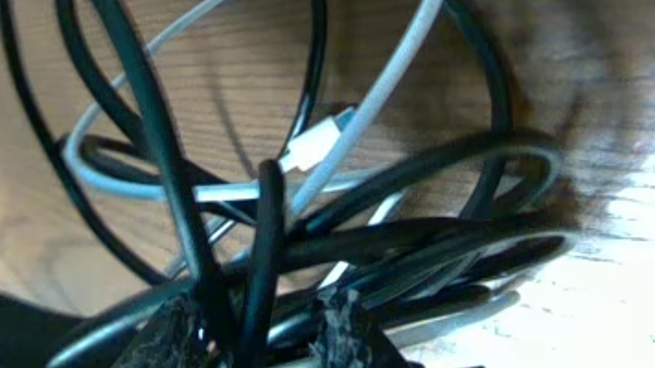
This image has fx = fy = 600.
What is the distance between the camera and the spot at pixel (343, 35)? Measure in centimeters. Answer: ~17.5cm
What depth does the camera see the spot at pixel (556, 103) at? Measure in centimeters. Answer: ~14.4cm
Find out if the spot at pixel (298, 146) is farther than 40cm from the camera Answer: No
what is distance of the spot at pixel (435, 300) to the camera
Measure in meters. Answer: ~0.141m
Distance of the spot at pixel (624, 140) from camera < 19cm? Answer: Yes
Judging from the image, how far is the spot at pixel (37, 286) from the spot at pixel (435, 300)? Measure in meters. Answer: ~0.353m
